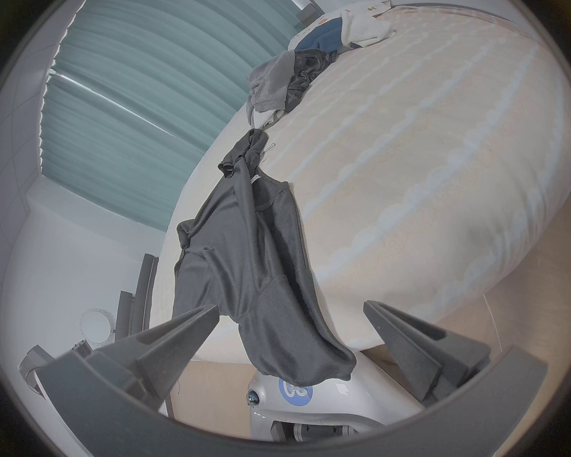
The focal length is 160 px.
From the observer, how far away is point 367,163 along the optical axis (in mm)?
152

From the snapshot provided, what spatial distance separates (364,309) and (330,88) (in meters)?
0.387

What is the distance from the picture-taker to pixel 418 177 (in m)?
0.109

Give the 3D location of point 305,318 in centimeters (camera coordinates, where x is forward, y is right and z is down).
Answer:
(13.2, 1.8, 8.2)

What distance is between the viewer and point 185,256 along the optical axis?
476mm

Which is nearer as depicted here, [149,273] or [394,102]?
[394,102]

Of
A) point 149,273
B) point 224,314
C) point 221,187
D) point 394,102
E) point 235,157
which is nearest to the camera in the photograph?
point 394,102

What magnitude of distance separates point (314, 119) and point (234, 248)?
0.272 meters

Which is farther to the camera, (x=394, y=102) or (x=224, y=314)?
(x=224, y=314)

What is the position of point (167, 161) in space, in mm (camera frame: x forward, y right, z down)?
(1472, -1350, -756)

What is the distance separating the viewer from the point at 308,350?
122 millimetres

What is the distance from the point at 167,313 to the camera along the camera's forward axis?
48.4 cm

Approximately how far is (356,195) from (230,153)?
0.378 meters

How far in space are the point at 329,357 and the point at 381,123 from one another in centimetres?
25.3

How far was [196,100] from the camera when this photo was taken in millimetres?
1099

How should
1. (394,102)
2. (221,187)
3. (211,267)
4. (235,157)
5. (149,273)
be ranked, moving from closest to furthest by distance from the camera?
(394,102) < (211,267) < (235,157) < (221,187) < (149,273)

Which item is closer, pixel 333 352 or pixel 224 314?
pixel 333 352

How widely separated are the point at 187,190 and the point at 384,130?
127.8cm

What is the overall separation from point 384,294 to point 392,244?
4.0 centimetres

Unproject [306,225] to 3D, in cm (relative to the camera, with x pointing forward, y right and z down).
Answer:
(18.2, 2.4, -0.3)

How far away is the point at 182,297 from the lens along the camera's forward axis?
38.6 cm

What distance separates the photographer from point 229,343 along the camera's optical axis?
0.670ft

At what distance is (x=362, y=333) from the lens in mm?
110
